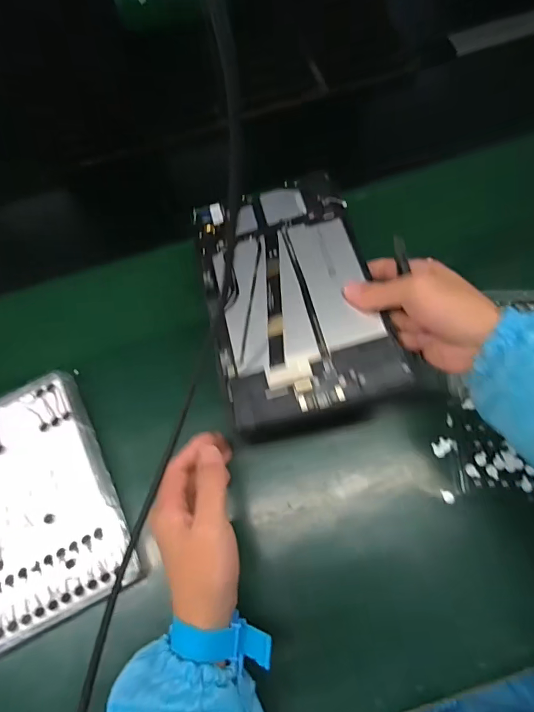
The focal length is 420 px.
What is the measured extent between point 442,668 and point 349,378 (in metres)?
0.242

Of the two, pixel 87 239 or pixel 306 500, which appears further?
pixel 87 239

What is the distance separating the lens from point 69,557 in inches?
14.76

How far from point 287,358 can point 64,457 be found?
238 mm

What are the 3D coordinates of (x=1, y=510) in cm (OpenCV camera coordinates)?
(-24.7, 14.3, 38.9)

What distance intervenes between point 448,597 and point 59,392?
1.314 feet

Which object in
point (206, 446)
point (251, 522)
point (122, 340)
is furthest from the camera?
point (122, 340)

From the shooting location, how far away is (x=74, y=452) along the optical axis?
1.337ft

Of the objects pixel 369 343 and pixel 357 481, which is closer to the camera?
pixel 369 343

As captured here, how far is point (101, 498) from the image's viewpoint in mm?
391

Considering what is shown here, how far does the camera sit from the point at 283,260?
15.80 inches

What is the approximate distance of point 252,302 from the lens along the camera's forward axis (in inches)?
15.36

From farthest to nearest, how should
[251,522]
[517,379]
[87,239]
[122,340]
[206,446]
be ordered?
[87,239], [122,340], [251,522], [206,446], [517,379]

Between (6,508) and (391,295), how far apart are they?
39.6 cm

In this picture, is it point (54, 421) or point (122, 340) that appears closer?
point (54, 421)

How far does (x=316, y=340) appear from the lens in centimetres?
36.1

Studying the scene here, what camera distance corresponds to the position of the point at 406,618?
360mm

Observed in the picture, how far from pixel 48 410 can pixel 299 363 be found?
0.853 ft

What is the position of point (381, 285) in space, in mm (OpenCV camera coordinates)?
(94, -58, 350)

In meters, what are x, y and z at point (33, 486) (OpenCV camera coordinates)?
(-0.222, 0.123, 0.397)

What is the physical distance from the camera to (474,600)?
0.358 m

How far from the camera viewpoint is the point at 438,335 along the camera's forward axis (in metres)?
0.329

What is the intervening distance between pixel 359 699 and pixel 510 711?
0.111 meters
